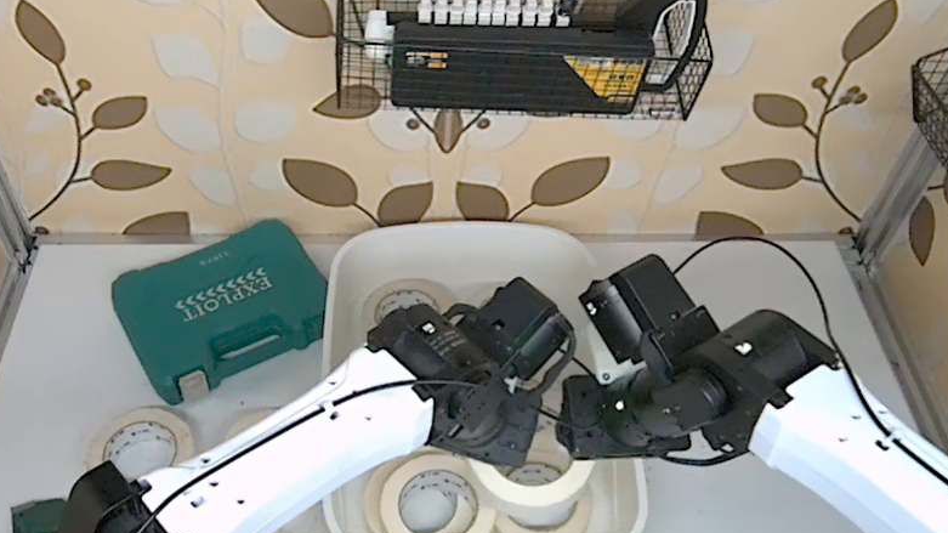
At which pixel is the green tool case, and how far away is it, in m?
(197, 316), 1.085 m
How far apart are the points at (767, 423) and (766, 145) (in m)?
0.725
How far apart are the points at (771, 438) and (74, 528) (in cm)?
40.7
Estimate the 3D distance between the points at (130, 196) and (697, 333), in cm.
83.6
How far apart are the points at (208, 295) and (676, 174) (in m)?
0.632
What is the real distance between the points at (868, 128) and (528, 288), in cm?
72.7
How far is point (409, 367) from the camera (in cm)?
56.8
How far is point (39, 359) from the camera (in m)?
1.118
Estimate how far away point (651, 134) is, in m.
1.141
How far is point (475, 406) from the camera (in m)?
0.576
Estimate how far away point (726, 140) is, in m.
1.142
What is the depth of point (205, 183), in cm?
120.1
